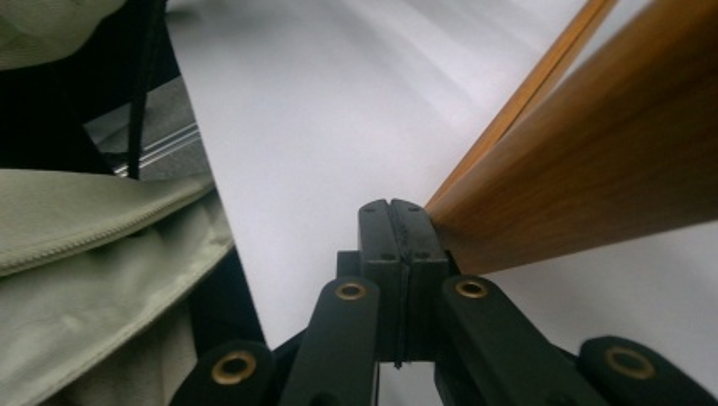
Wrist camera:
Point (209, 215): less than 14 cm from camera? no
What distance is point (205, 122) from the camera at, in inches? about 7.6 in
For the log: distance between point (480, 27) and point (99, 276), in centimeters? about 23.5 cm
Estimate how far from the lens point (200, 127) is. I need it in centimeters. about 19.1 cm
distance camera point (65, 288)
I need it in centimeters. about 17.3 cm
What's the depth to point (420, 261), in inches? about 2.9 in
